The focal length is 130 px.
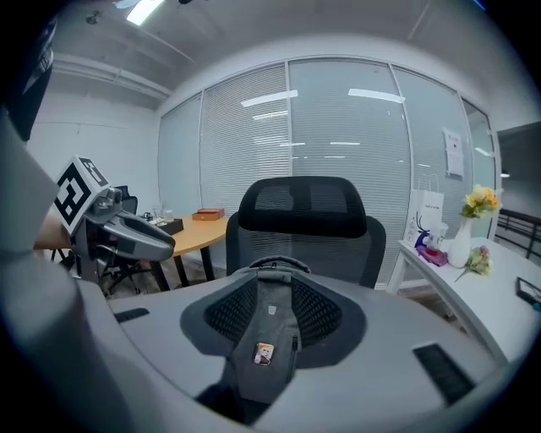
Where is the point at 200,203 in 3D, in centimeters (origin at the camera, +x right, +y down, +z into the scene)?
(-91.0, -11.3, 148.3)

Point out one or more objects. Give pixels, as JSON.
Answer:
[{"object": "backpack", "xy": [264, 337]}]

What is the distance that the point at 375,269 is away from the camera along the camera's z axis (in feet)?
0.96

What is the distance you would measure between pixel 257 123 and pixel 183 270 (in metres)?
1.71

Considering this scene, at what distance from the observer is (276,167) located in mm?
1142

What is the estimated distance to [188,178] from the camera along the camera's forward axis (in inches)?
58.96

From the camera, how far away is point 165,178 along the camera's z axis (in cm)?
167.4

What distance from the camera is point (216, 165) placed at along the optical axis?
132.9cm

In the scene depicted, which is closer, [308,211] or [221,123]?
[308,211]

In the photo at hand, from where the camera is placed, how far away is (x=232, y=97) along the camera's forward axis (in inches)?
45.02

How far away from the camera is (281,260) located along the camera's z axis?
1.018 feet

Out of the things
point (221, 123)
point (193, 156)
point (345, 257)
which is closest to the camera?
point (345, 257)

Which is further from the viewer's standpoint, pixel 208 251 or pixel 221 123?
pixel 221 123

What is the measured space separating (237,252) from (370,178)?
1157mm

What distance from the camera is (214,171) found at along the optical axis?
1.35m

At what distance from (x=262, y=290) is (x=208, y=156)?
5.103 ft

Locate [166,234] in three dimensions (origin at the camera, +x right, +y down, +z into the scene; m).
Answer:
(-0.181, 0.038, 0.178)

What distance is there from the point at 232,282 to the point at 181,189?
1997 millimetres
